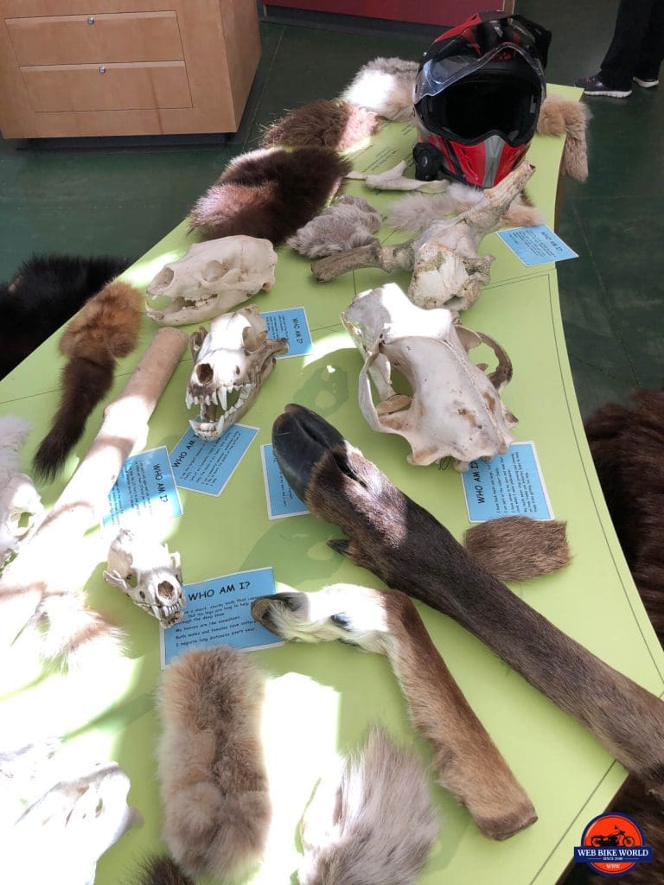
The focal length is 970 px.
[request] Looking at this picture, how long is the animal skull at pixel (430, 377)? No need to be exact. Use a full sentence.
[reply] The estimated length of the animal skull at pixel (430, 377) is 0.3 m.
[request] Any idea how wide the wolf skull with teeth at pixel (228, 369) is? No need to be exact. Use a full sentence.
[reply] The estimated width of the wolf skull with teeth at pixel (228, 369) is 0.1 m.
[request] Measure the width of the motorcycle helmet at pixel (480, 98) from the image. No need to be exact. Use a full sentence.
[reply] The motorcycle helmet at pixel (480, 98) has a width of 0.2 m.
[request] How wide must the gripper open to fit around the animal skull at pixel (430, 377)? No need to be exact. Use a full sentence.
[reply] The real-world width of the animal skull at pixel (430, 377) is close to 0.2 m.
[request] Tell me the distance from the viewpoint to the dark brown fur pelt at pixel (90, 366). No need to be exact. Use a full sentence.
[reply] In camera coordinates, the dark brown fur pelt at pixel (90, 366) has a depth of 1.5 m.
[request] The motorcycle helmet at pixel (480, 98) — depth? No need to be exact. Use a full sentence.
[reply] The camera is separated from the motorcycle helmet at pixel (480, 98) by 1.8 m.
